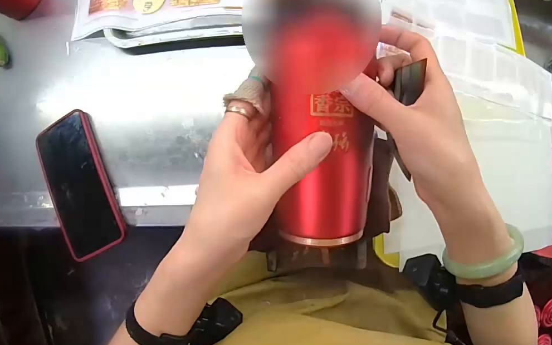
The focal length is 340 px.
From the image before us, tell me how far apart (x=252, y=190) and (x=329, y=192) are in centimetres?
7.0

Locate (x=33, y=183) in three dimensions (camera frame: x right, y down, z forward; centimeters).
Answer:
(-31.7, 0.7, 36.7)

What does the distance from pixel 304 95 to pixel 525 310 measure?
0.917 feet

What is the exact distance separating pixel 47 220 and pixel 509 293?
19.92 inches

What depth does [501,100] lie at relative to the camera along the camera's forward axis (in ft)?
1.178

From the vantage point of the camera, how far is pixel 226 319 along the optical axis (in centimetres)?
30.6

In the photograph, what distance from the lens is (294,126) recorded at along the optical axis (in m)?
0.253

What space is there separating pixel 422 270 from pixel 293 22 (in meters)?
0.238

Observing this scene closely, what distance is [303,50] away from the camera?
9.95 inches

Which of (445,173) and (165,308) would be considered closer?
(445,173)

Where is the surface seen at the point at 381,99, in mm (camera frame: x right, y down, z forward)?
(69, -49, 215)

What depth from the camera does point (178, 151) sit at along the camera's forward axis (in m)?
0.365

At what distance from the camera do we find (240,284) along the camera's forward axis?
44.9cm

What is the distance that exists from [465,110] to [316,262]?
252 mm

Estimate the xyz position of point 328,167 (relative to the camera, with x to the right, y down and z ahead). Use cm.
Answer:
(4.0, -0.4, 26.1)

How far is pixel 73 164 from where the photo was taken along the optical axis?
0.348 m

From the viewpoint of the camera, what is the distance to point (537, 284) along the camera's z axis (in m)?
0.763

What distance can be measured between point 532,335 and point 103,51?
57.7 centimetres

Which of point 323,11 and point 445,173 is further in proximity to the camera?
point 323,11

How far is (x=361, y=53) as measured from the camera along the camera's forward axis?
0.816ft
